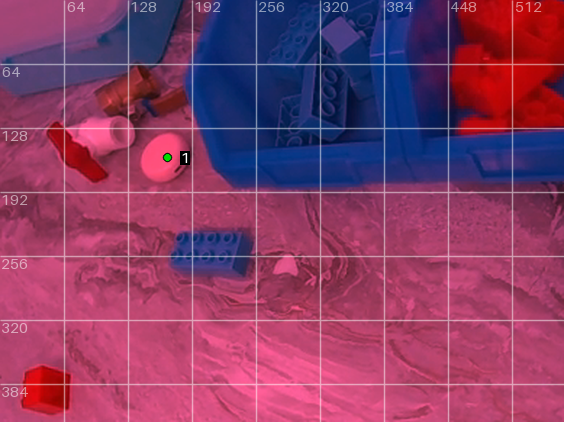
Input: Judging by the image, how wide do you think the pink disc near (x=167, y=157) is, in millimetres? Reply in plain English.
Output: Measured across, the pink disc near (x=167, y=157) comes to 51 mm.
